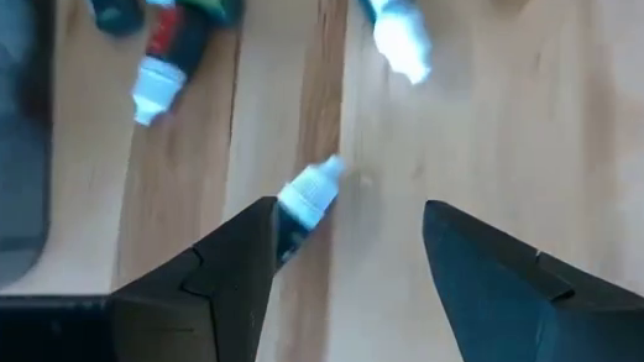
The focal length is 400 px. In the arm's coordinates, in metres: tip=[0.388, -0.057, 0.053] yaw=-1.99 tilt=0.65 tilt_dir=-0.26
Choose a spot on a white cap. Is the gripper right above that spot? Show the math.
White cap: pixel (307, 197)
Spot straight below the gripper: (363, 234)
Gap right in the picture: about -0.020 m
Gap up in the picture: about 0.013 m
Picture right, in the arm's axes = (cos(yaw), sin(yaw)) = (cos(-1.99), sin(-1.99)) = (-0.407, -0.913)
Picture up, in the arm's axes = (-sin(yaw), cos(yaw)) = (0.913, -0.407)
Move = gap right * picture right + gap up * picture up = -0.020 * (-0.407, -0.913) + 0.013 * (0.913, -0.407) = (0.020, 0.013) m
Goal = tip + move = (0.388, -0.057) + (0.020, 0.013) = (0.408, -0.044) m
Length of the move = sqrt(0.020^2 + 0.013^2) = 0.024 m
Lined up (within 0.02 m)? 0.024 >= 0.02, so no
